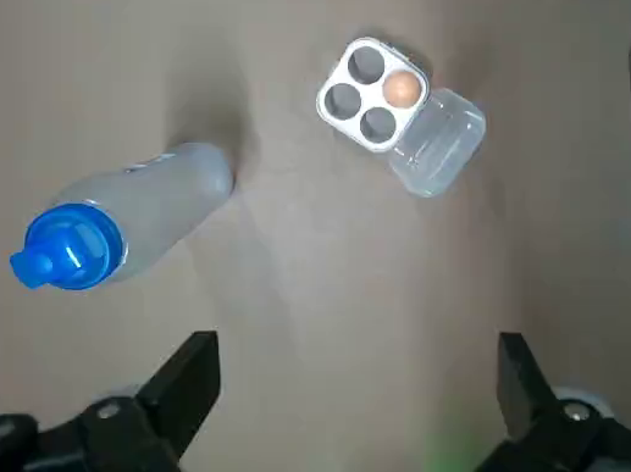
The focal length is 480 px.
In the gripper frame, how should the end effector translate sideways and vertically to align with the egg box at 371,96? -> 1.4 centimetres to the left, 10.1 centimetres up
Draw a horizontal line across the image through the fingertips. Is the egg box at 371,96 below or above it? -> above
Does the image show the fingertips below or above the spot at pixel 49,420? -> above
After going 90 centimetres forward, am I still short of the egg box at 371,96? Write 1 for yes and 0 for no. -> 0
